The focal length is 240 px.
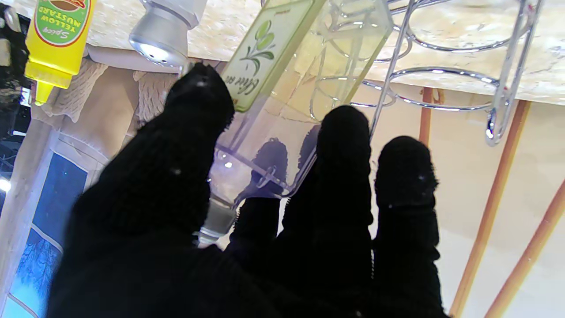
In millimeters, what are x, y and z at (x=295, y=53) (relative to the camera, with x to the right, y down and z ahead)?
(6, -45, 99)

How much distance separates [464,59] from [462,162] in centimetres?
13.4

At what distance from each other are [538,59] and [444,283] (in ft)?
0.813

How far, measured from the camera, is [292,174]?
115mm

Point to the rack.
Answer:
(442,75)

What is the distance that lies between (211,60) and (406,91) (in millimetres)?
333

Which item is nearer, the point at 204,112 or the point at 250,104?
the point at 204,112

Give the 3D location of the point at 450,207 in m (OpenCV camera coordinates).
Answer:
(0.211, 0.055, 0.296)

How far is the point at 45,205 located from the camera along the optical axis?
0.630 m

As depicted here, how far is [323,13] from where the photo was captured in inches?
4.02

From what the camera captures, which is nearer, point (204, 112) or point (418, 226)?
point (204, 112)

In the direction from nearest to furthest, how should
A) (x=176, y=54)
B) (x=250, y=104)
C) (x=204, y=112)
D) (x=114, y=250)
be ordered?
1. (x=114, y=250)
2. (x=204, y=112)
3. (x=250, y=104)
4. (x=176, y=54)

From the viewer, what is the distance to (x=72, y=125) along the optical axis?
25.17 inches

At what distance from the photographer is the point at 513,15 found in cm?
15.5

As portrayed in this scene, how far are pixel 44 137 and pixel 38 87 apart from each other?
1.990 feet

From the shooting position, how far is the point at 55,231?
0.598 m

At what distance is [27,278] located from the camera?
617 millimetres

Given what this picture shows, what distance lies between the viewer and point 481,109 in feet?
0.960
